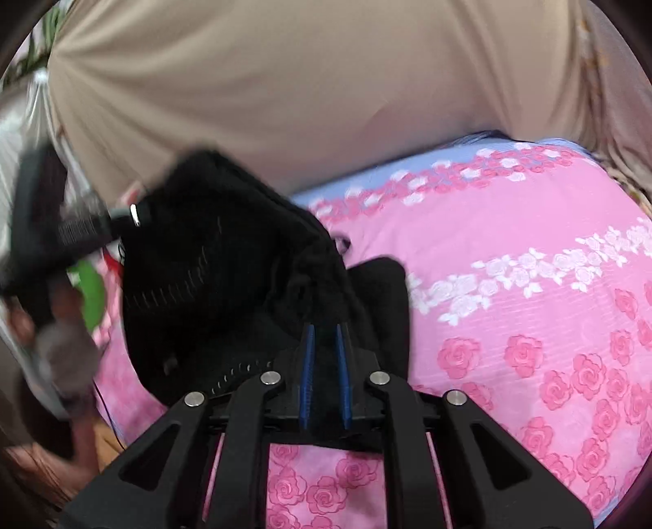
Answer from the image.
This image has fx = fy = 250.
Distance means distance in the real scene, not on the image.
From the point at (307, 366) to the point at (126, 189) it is ninety-nine centimetres.
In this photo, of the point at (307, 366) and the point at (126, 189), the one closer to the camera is the point at (307, 366).
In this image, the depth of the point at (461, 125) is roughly forty-two centimetres.
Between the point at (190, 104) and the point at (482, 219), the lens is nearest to the point at (482, 219).
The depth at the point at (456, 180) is thirty-eight centimetres.
